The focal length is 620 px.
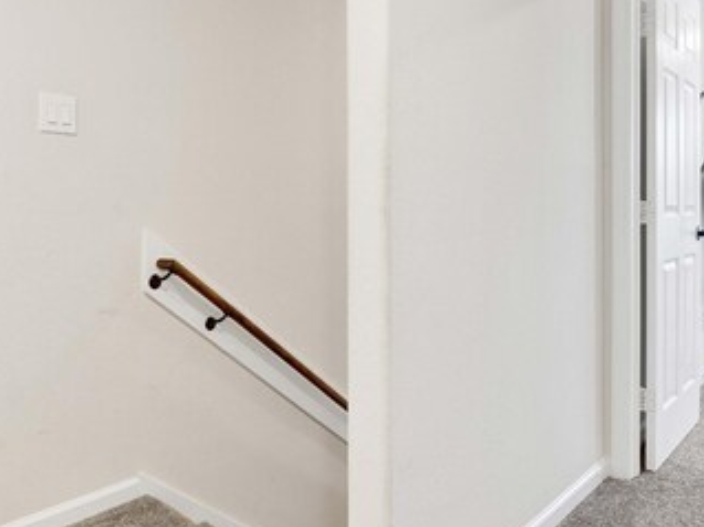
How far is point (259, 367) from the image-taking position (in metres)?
2.63

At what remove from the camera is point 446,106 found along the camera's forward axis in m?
1.57

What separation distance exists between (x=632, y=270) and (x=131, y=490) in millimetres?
2018

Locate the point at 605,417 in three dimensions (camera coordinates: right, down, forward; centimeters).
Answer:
(95, 58, 257)

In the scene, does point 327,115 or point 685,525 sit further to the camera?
point 327,115

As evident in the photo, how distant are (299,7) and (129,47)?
3.35 feet

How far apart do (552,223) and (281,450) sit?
60.2 inches

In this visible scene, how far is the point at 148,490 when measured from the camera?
2.20 m

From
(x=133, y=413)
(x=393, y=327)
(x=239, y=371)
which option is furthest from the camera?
(x=239, y=371)

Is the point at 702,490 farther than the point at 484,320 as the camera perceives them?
Yes

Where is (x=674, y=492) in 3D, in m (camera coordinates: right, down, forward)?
(1.15, 0.83, 2.51)

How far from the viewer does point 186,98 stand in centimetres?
228

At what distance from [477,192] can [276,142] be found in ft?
4.09

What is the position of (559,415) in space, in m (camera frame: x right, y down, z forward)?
(0.68, 0.50, 2.24)

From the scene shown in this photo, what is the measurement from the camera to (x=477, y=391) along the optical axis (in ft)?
5.78

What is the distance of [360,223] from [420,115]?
0.30 meters

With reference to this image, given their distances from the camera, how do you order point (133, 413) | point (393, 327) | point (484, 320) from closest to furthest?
point (393, 327), point (484, 320), point (133, 413)

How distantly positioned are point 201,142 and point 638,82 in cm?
174

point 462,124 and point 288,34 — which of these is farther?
point 288,34

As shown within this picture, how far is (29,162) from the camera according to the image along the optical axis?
1.80 meters

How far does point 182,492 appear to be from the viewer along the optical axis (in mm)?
2317

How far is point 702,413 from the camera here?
347 centimetres

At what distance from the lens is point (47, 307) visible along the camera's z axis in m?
1.88
